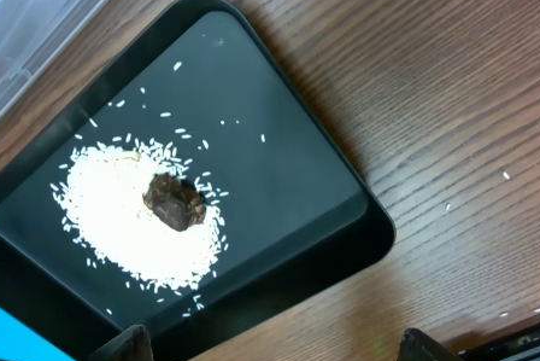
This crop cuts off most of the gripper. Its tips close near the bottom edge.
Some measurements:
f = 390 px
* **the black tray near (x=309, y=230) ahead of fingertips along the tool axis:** 183 millimeters.
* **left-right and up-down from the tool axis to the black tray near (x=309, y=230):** 26 millimeters to the right and 65 millimeters down.
